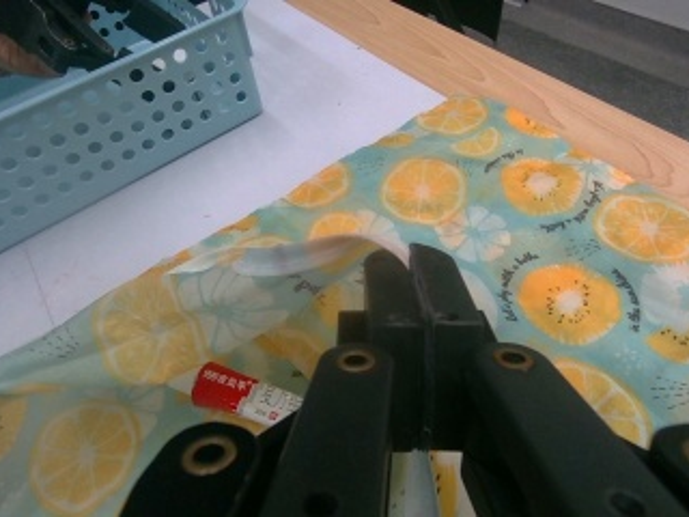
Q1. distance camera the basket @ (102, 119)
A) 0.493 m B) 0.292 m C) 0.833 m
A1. B

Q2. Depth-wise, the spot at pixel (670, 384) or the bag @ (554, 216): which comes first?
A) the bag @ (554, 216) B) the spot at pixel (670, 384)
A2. B

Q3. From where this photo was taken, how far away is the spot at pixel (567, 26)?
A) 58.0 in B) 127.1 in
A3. A

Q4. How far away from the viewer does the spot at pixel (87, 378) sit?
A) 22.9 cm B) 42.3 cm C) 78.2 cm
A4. A

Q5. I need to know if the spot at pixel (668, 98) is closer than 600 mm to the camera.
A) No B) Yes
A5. A

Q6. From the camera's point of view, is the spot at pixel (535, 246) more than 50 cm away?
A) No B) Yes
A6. A

